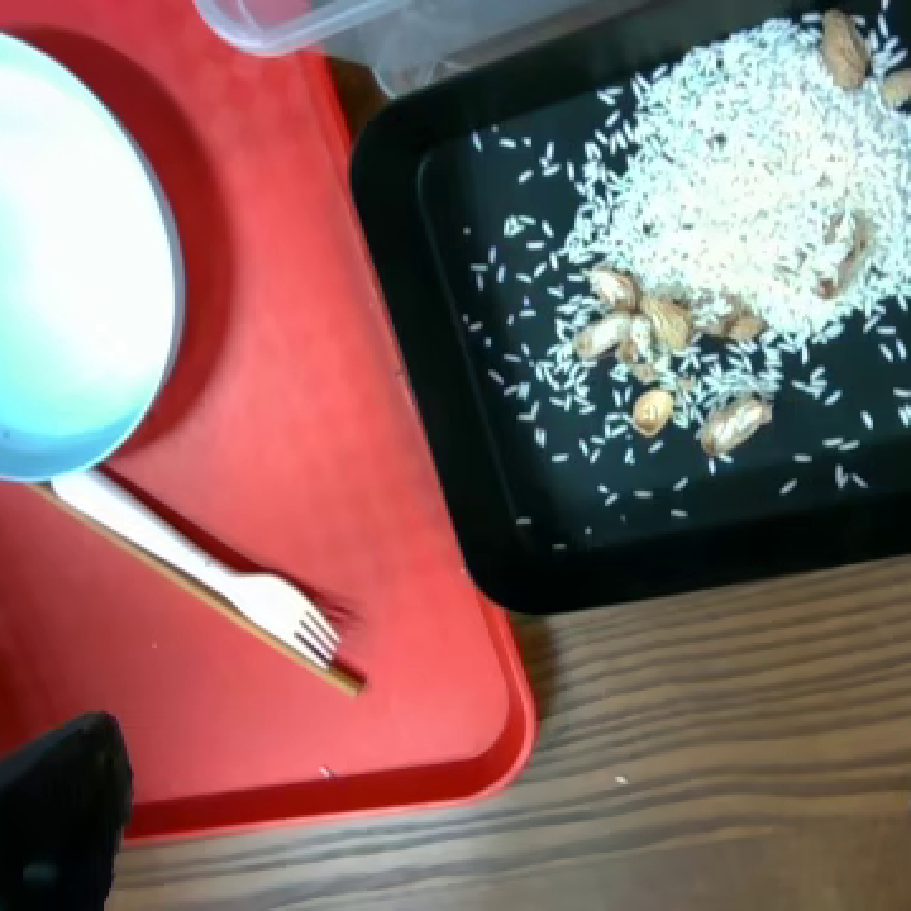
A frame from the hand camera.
In which direction and by how much should the end effector translate sideways to align with the red serving tray near (279, 451)? Round it.
=> left 11 centimetres
How far is the red serving tray near (279, 451) beyond where the jaws currently end, along the gripper axis? Round it.
=> about 25 centimetres
